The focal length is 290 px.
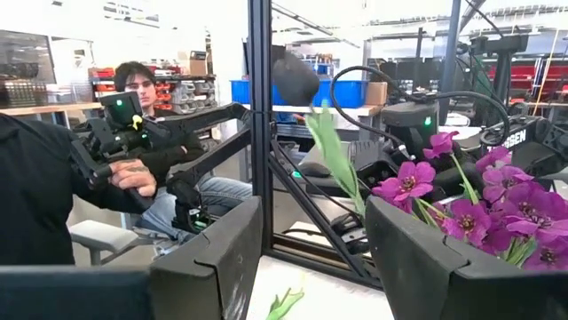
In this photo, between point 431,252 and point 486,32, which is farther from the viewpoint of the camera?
point 486,32

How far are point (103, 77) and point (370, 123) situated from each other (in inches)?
90.16

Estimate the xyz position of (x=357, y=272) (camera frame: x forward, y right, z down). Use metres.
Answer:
(0.538, 0.131, 0.211)

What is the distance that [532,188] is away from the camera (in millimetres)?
206

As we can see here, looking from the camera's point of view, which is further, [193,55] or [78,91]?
[193,55]

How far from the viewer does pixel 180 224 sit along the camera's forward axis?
720 millimetres

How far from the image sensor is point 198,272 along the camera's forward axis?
0.178 feet

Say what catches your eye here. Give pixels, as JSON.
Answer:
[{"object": "bud", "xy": [295, 79]}]

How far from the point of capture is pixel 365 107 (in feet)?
7.354

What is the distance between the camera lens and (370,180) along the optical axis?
351 mm

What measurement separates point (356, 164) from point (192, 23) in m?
4.496

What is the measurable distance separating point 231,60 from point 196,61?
1.411 ft

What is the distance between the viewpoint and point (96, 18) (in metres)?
3.693

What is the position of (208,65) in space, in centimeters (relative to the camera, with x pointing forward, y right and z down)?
(363.3, -101.5, -121.6)

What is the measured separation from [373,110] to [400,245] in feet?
7.418

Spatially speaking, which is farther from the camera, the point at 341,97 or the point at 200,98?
the point at 200,98

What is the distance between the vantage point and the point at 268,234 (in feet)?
2.032

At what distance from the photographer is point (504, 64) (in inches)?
42.20
